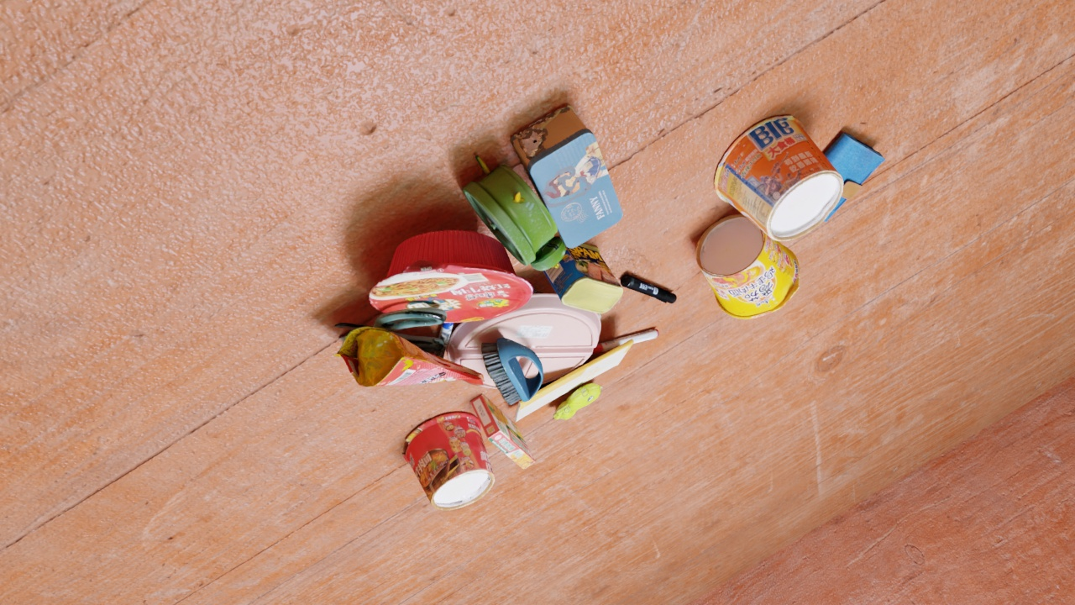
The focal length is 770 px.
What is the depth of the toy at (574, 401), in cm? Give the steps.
Opposite edges: (553, 418), (599, 385)
Actual size across the view ≈ 9.8 cm
Size in the image = √((599 − 553)² + (418 − 385)²) = 57 px
Depth = focal length × actual size / size in the image = 770 × 9.8 / 57 = 132.4 cm
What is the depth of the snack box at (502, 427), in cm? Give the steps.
Opposite edges: (471, 400), (533, 463)
Actual size across the view ≈ 14.6 cm
Size in the image = √((533 − 471)² + (463 − 400)²) = 88 px
Depth = focal length × actual size / size in the image = 770 × 14.6 / 88 = 127.8 cm
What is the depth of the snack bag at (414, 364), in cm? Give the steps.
Opposite edges: (352, 376), (479, 374)
Actual size across the view ≈ 16.7 cm
Size in the image = √((479 − 352)² + (376 − 374)²) = 127 px
Depth = focal length × actual size / size in the image = 770 × 16.7 / 127 = 101.3 cm
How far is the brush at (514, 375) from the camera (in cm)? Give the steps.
Opposite edges: (497, 338), (532, 396)
Actual size across the view ≈ 9.6 cm
Size in the image = √((532 − 497)² + (396 − 338)²) = 68 px
Depth = focal length × actual size / size in the image = 770 × 9.6 / 68 = 108.7 cm
